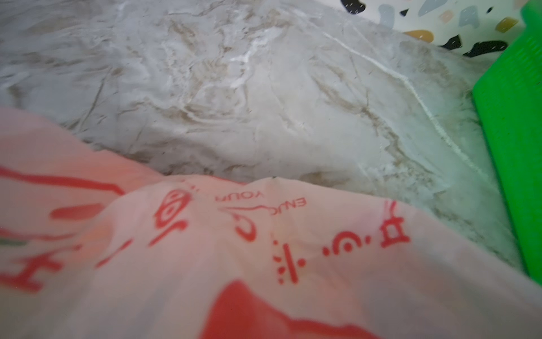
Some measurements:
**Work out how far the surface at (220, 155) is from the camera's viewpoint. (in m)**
around 0.203 metres

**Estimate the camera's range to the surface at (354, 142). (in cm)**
around 22.9 centimetres

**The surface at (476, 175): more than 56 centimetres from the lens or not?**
no

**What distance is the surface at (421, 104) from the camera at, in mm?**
around 267 millimetres

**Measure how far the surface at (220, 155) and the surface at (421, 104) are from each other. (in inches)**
around 11.2 inches

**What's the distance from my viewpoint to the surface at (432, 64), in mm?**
around 305 millimetres

